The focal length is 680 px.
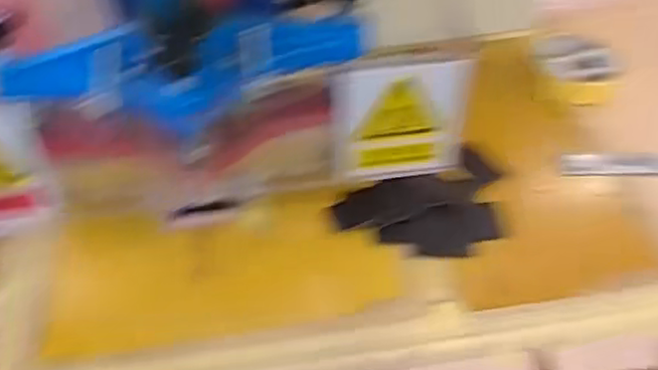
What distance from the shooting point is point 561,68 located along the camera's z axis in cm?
69.7

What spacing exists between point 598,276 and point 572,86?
0.783ft

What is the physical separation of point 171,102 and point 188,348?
0.19 meters

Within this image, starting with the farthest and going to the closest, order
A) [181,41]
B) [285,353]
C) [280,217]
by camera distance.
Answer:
[280,217] → [285,353] → [181,41]

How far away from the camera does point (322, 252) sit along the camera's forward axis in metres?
0.55

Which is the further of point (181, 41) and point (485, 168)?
point (485, 168)

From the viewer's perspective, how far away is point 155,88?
0.45 m

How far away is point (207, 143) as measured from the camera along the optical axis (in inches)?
18.20

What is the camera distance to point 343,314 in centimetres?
52.4

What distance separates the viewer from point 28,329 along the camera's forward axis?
514 millimetres

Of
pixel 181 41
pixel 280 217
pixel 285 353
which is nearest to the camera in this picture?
pixel 181 41

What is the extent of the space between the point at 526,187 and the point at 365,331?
189mm

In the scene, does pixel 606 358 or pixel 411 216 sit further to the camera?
pixel 411 216

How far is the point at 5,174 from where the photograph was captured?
18.24 inches

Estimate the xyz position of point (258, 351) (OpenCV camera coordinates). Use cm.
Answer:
(-5.3, 12.6, 51.5)

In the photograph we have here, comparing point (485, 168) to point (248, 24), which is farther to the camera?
point (485, 168)

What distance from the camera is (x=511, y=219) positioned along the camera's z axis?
557 mm

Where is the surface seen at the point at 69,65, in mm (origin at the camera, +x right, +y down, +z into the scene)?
(-179, -82, 468)

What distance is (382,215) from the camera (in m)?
0.56

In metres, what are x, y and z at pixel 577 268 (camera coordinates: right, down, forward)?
(0.193, 0.064, 0.527)

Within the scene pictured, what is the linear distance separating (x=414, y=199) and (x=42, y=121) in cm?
29.5

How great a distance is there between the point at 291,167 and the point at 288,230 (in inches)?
2.13

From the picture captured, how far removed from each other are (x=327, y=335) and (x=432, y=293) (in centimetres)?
8.6
